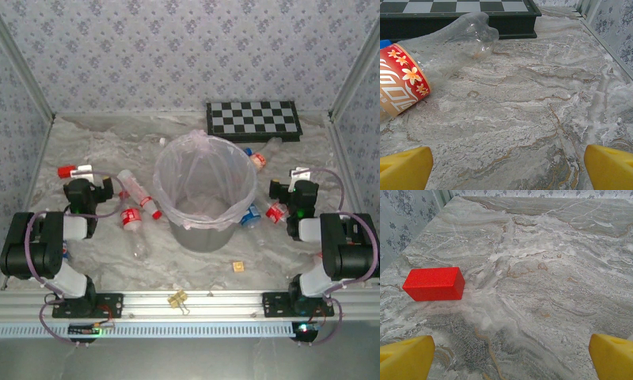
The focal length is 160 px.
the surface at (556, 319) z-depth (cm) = 16.7
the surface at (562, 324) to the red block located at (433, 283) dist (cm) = 14.7
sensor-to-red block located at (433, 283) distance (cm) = 17.2
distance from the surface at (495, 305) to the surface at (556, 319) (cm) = 7.1
